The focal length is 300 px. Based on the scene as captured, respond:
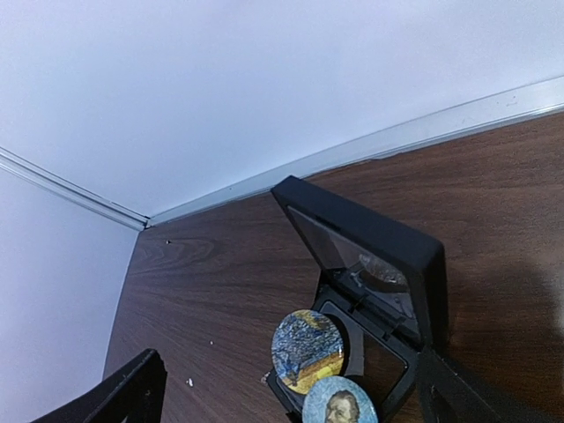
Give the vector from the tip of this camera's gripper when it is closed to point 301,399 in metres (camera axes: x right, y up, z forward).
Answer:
(0.006, -0.040, 0.036)

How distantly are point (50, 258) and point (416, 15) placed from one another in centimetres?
66.5

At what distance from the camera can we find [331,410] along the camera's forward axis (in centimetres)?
10.8

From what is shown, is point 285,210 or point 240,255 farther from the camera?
point 240,255

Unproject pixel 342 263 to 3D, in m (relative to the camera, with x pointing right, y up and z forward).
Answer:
(0.023, -0.022, 0.118)

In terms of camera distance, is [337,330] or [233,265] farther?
[233,265]

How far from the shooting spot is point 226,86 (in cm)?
19.8

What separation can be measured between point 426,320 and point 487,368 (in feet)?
0.15

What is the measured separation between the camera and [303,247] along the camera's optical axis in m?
0.19

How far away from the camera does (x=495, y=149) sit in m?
0.12

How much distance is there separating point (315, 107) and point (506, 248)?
5.89 inches

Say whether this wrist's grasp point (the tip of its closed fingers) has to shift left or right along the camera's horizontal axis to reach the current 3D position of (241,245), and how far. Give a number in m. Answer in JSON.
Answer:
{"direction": "left", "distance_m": 0.039}

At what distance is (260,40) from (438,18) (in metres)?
0.10

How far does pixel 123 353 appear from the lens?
1.248 ft

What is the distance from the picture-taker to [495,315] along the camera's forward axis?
3.65 inches

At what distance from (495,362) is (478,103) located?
0.472 feet

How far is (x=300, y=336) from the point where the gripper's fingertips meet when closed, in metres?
0.05

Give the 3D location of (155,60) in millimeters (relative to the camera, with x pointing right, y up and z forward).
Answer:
(-93, 106, 181)

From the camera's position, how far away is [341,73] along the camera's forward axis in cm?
16.6

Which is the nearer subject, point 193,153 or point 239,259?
point 239,259

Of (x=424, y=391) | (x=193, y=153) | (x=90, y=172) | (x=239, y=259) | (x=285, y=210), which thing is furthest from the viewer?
(x=90, y=172)

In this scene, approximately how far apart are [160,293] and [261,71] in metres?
0.29

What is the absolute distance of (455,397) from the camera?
0.06 meters

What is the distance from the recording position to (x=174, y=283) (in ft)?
1.05

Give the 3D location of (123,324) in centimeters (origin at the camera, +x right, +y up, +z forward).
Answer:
(-27.1, -19.2, 42.3)

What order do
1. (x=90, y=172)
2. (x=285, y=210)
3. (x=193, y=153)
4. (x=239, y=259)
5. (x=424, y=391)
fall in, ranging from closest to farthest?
(x=424, y=391)
(x=285, y=210)
(x=239, y=259)
(x=193, y=153)
(x=90, y=172)

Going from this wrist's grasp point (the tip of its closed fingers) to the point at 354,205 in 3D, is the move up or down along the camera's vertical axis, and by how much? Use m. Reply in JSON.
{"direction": "up", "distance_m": 0.056}
